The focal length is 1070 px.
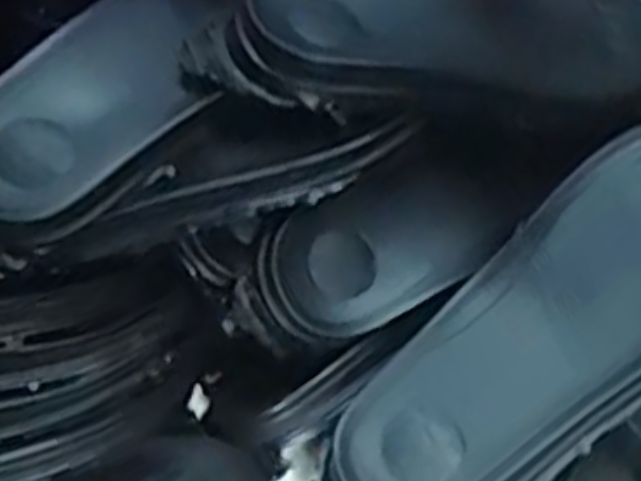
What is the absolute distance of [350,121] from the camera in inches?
19.00

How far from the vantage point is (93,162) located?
0.445m

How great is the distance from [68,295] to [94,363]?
0.103ft

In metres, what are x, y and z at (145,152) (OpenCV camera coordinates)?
(-0.073, -0.037, 0.456)

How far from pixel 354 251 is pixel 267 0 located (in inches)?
4.74

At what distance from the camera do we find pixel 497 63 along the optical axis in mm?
503

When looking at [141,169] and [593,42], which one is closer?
[141,169]

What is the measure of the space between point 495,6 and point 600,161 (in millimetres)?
91

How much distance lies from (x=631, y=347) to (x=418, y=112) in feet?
0.463

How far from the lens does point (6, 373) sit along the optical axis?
0.455 meters

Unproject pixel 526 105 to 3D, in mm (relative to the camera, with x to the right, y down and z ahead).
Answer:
(98, -64, 504)

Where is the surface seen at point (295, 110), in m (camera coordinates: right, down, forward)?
(-0.011, -0.057, 0.475)

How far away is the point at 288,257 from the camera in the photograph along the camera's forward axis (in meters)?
0.490

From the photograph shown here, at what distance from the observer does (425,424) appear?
1.463 ft

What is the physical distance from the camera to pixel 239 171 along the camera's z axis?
0.473 metres

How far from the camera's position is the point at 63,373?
465mm

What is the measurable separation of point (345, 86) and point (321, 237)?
69 mm

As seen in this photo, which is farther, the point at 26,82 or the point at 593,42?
the point at 593,42

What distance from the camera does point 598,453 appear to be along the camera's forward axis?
0.451 metres

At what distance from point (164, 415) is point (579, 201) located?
8.39 inches
